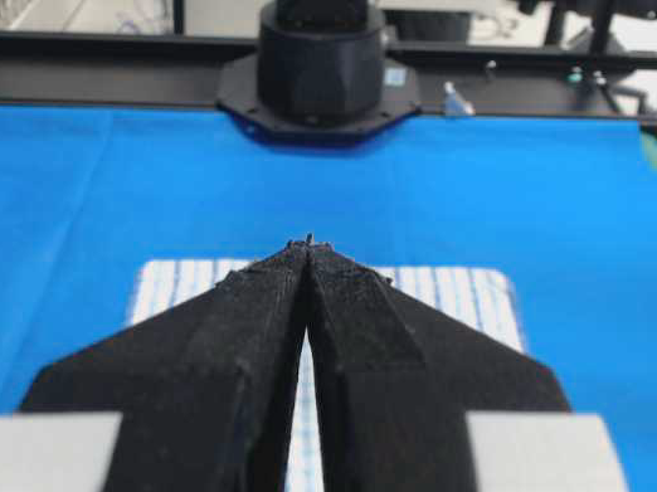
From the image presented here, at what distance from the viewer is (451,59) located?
85.7 centimetres

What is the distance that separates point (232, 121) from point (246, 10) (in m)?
0.71

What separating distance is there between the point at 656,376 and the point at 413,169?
612 mm

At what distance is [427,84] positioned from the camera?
818 mm

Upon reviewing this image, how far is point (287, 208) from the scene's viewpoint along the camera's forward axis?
2.115 feet

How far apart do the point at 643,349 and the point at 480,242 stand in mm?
522

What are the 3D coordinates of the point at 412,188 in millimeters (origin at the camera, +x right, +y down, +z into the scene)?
(71, -49, 679)

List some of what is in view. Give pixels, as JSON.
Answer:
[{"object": "towel", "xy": [466, 297]}]

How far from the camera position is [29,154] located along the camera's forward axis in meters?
0.70

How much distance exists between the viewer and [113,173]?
0.68m

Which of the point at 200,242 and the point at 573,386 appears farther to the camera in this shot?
the point at 200,242

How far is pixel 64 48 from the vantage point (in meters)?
0.85

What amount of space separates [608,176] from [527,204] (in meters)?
0.09

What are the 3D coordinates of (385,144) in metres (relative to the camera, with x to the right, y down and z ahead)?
(0.052, -0.092, 0.727)

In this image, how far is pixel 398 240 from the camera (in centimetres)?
62.0

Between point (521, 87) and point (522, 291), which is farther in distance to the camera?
point (521, 87)

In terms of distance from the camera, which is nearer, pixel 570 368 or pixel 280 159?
pixel 570 368

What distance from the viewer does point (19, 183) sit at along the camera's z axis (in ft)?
2.15
